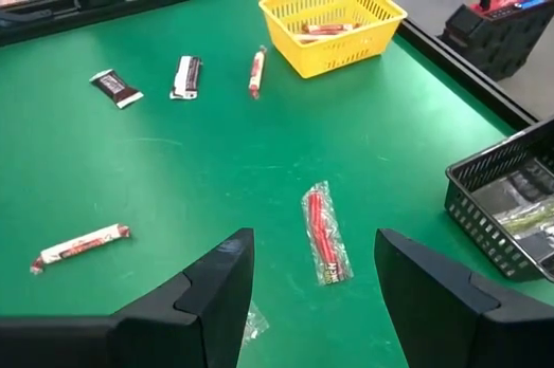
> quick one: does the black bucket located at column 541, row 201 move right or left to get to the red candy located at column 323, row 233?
left
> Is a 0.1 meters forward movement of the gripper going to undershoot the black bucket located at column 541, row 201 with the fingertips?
yes
